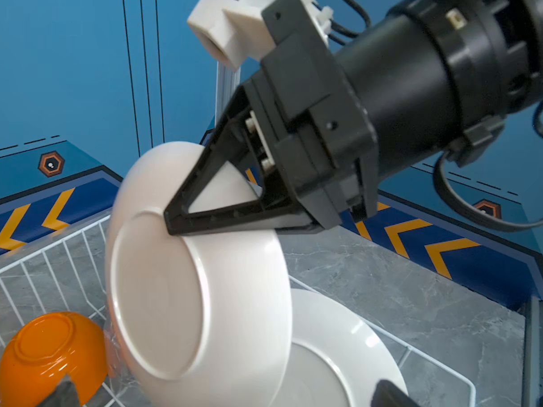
Operator: If you had to point to where the orange bowl at (57, 348) isn't, would you point right or left of centre?
Robot: Right.
Operator: Compared with the spot now at the image centre, does the orange bowl at (57, 348) slip out of the picture earlier or later when the camera turns left?
Robot: Later.
